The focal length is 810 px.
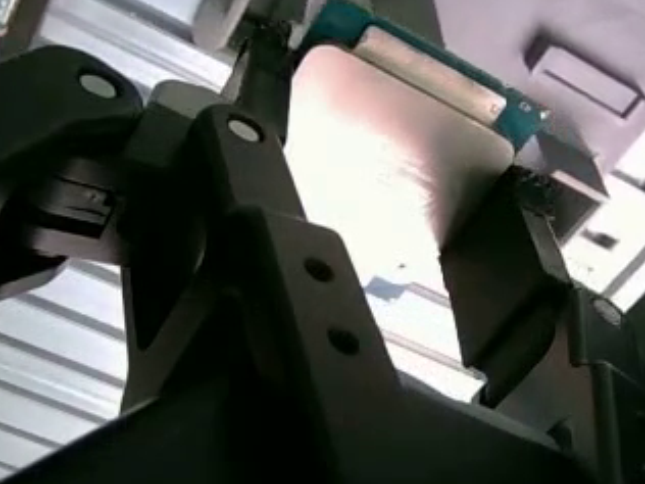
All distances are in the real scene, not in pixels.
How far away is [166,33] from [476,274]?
10.83 inches

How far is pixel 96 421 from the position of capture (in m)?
0.547

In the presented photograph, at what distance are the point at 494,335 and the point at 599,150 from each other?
299 mm

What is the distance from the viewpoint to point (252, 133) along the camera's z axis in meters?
0.116

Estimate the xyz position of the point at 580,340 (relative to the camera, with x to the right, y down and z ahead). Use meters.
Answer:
(0.034, 0.013, 0.109)

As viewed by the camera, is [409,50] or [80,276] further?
[80,276]

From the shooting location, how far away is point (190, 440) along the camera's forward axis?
2.85 inches

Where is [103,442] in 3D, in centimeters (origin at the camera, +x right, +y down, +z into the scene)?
(-1.8, 1.7, 6.9)

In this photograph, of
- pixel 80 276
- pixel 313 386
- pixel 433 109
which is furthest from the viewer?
pixel 80 276

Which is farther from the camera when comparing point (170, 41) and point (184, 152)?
point (170, 41)

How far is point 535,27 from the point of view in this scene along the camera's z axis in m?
0.370

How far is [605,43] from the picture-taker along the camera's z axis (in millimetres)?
373

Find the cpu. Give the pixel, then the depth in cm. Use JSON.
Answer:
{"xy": [392, 143], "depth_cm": 14.2}

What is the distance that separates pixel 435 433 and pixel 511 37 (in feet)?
1.058

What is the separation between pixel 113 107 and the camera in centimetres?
10.6

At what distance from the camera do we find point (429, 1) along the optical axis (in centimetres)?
30.2

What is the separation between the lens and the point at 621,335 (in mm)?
115
